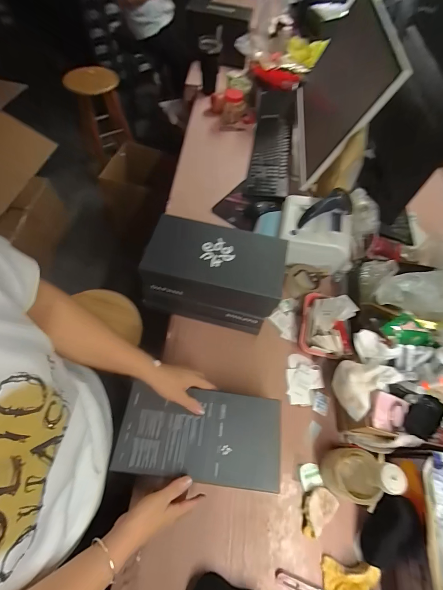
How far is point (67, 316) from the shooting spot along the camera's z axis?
1.356ft

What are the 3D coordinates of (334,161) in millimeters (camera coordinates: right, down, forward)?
(308, -366, 769)

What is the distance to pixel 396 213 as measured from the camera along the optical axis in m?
0.801

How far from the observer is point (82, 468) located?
37.2 centimetres

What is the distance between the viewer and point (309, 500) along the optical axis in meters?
0.541

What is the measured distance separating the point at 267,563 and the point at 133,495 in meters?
0.269

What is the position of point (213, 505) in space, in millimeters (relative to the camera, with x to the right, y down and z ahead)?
(-15, 396, 528)

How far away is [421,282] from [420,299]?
0.042m

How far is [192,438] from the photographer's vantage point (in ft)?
1.672

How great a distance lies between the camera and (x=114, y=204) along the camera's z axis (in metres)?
1.467

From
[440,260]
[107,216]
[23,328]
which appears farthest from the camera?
[107,216]

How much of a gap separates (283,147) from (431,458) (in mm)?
998

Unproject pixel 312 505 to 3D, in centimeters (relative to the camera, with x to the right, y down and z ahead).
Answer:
(17.3, 40.0, 53.5)

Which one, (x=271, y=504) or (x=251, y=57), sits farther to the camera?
(x=251, y=57)

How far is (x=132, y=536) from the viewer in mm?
393

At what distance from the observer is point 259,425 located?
518 millimetres

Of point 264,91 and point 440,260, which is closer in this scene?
point 440,260

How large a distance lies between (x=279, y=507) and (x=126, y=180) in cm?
140.0

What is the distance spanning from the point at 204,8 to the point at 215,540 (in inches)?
66.25

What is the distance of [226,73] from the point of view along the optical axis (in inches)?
45.43

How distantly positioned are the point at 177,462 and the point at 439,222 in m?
1.198

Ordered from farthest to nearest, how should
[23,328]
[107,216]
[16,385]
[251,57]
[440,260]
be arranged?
[107,216] → [251,57] → [440,260] → [23,328] → [16,385]
